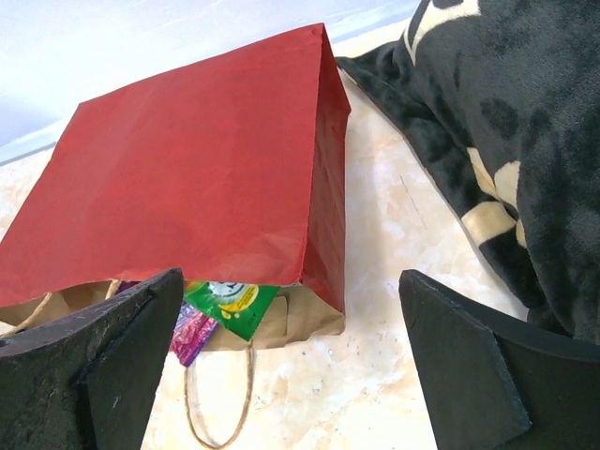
Q1. Which one is more in the foreground, the point at [194, 38] or the point at [306, 153]?
A: the point at [306, 153]
B: the point at [194, 38]
A1. A

Q2. please estimate depth for the point at [572, 49]
A: 0.072 m
B: 0.197 m
C: 0.119 m
D: 0.327 m
A2. B

Q3. Which one's further back, the point at [474, 25] or the point at [70, 131]?
A: the point at [70, 131]
B: the point at [474, 25]
A3. A

